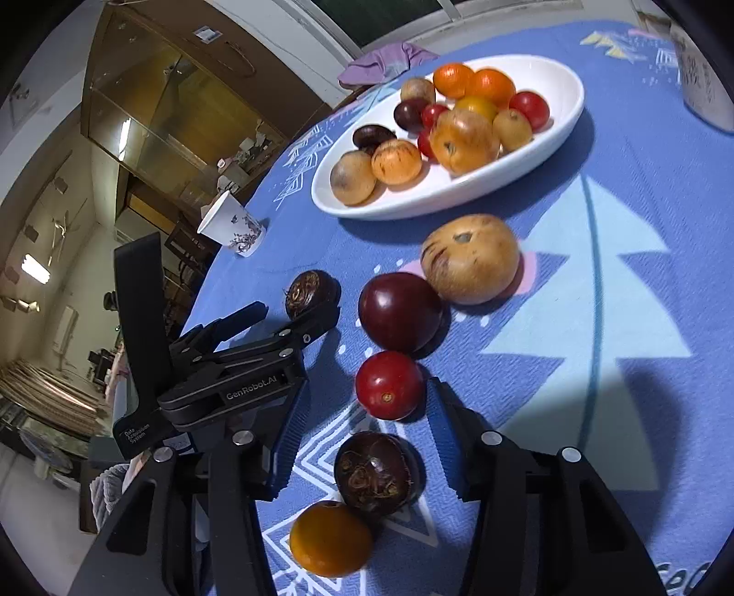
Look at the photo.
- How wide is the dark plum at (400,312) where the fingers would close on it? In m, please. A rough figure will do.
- Approx. 0.04 meters
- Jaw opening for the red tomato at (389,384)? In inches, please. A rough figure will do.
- Approx. 1 inch
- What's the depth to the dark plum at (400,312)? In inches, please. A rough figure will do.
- Approx. 5 inches
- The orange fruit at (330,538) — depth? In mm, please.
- Approx. 87 millimeters
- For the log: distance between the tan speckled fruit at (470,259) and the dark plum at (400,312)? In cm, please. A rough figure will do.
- Approx. 4 centimeters
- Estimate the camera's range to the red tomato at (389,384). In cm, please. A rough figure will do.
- Approx. 11 centimeters
